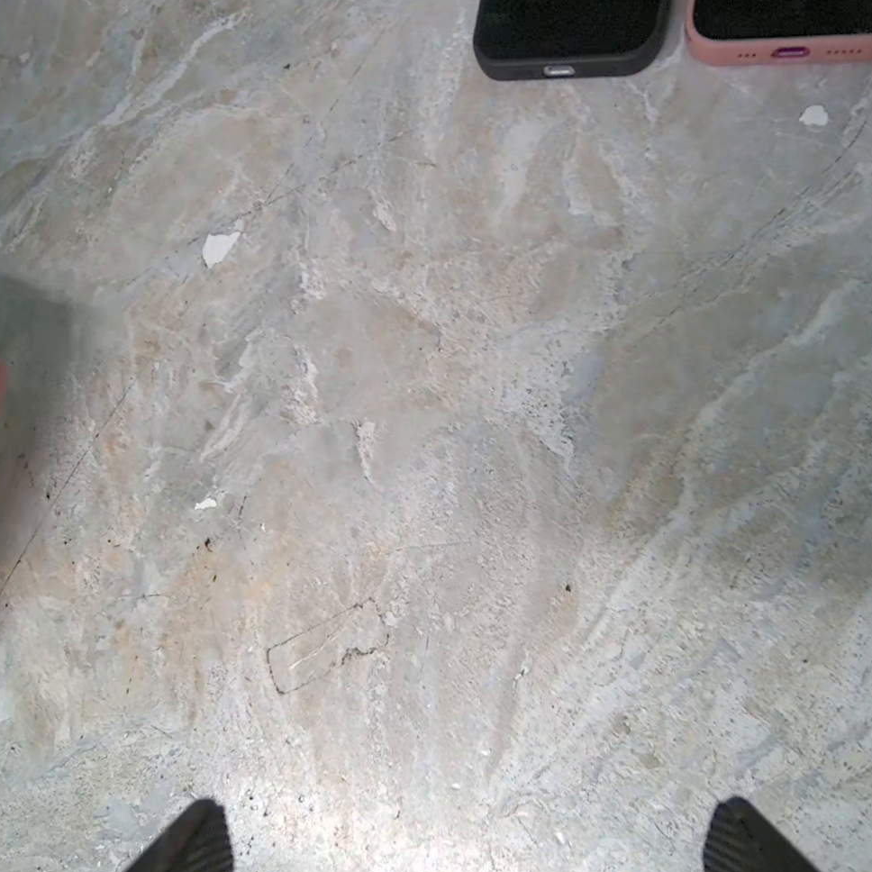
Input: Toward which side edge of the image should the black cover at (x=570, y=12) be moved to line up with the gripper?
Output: Left
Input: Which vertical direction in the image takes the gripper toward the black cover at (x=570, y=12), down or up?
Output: Up
